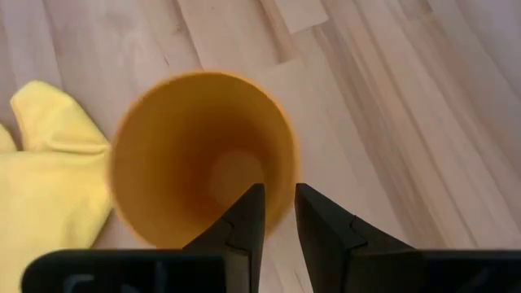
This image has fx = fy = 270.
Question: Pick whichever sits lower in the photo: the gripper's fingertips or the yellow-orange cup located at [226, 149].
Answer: the gripper's fingertips

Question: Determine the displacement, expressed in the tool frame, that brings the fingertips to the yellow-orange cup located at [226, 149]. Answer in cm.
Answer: 3.7 cm to the left, 2.2 cm down, 10.9 cm forward

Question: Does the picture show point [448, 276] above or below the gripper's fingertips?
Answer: below

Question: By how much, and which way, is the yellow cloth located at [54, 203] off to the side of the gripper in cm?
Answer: 17.6 cm to the left

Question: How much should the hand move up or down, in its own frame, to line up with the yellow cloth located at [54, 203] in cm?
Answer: 6.2 cm down

